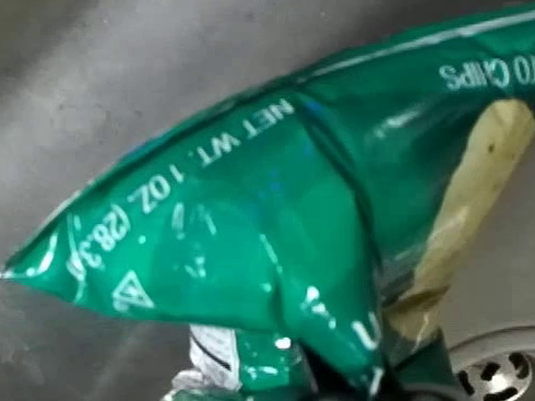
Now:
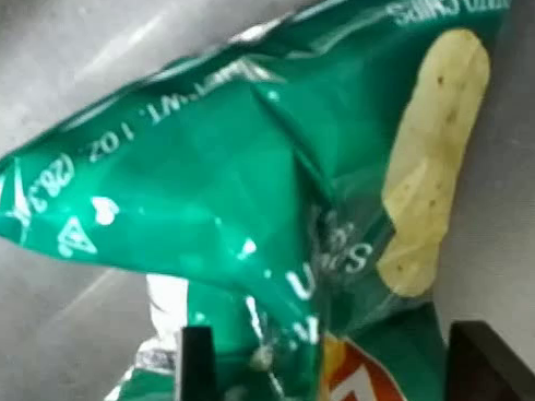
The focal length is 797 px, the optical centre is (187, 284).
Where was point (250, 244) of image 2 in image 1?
moved
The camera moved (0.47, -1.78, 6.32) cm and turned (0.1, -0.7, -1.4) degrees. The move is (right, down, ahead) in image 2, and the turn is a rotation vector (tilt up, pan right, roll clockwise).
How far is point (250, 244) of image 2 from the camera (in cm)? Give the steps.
Same point in image 1: it moved, so can't triangulate
Depth ≈ 14.5 cm
